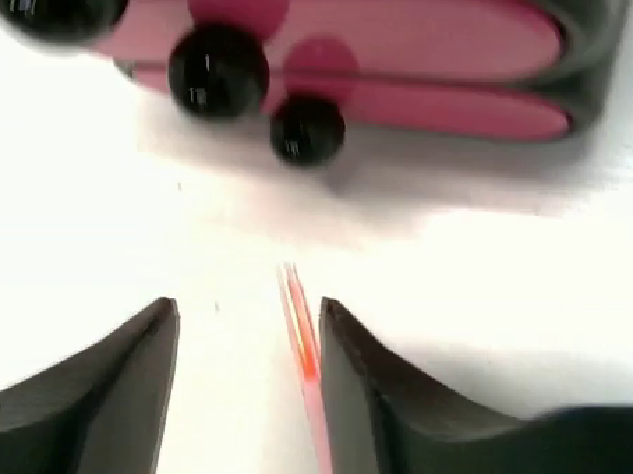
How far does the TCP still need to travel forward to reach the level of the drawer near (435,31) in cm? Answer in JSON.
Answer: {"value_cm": 3.5}
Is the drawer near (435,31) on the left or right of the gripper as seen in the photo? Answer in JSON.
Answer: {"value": "right"}
